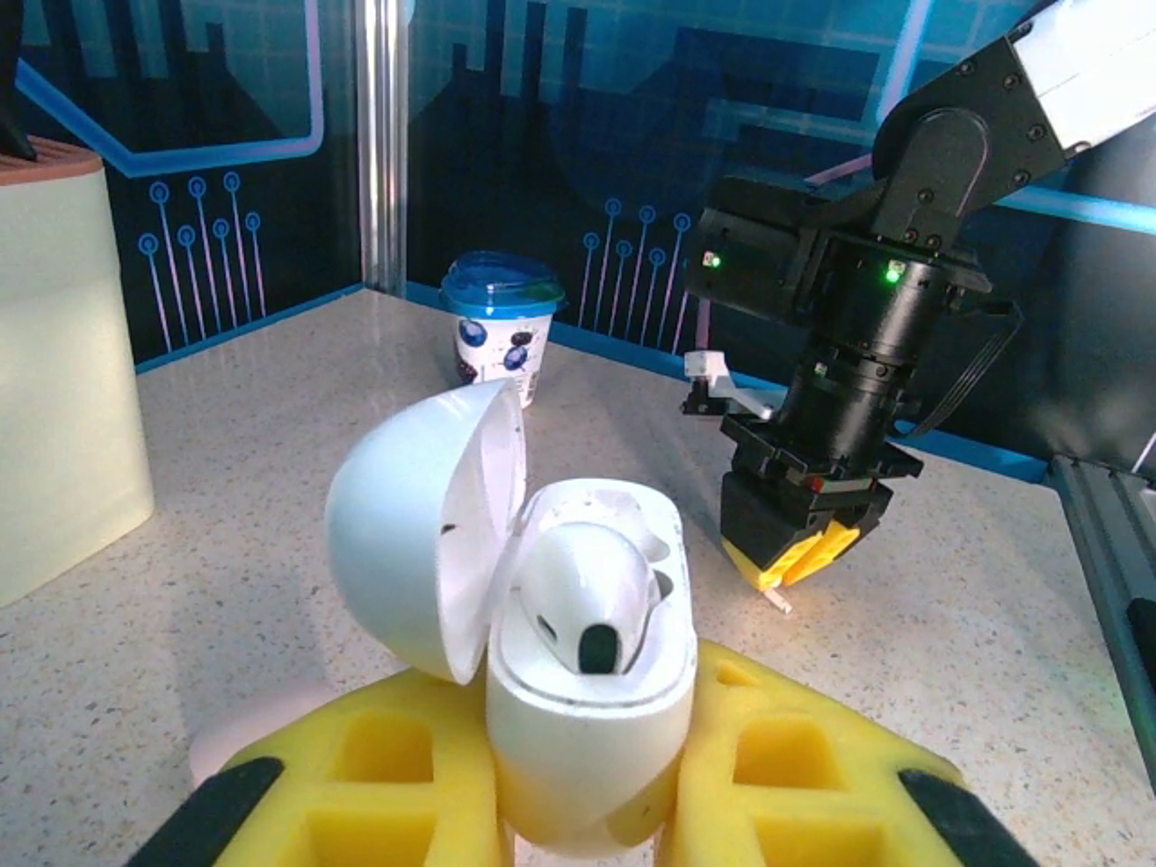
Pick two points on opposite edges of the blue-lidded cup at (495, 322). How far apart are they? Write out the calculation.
Actual size: about 8.4 cm
Edges: (445, 306), (547, 339)
Apparent size = sqrt((547 - 445)^2 + (339 - 306)^2) = 107 px
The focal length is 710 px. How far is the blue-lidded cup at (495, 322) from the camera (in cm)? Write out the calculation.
Depth = focal length * actual size / apparent size = 710 * 8.4 / 107 = 55.7 cm
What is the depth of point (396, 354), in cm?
65.1
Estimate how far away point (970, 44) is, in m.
0.541
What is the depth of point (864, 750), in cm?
6.3
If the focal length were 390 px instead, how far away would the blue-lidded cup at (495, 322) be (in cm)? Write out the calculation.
Depth = focal length * actual size / apparent size = 390 * 8.4 / 107 = 30.6 cm
